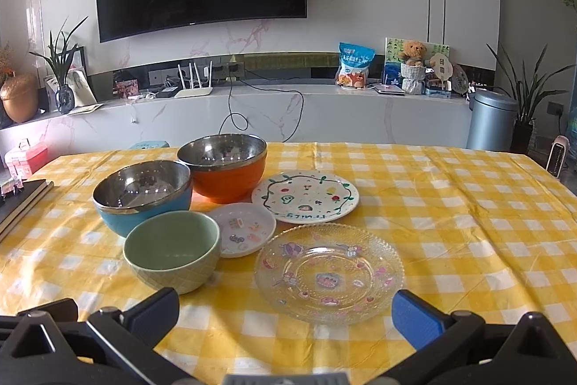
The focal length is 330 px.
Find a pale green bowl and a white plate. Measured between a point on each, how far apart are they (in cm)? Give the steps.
Pale green bowl: at (175, 249), depth ≈ 35.2 cm
White plate: at (297, 196), depth ≈ 48.1 cm
Offset across the image ≈ 15.3 cm
Depth offset = 48.1 − 35.2 = 12.9 cm
Distance = √(offset across the image² + depth offset²) = √(15.3² + 12.9²) = 20.0 cm
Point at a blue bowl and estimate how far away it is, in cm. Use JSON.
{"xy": [143, 191], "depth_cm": 41.9}
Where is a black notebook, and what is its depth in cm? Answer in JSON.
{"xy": [10, 212], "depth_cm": 42.4}
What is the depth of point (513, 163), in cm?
60.6
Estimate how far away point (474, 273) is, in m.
0.334
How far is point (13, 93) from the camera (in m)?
1.599
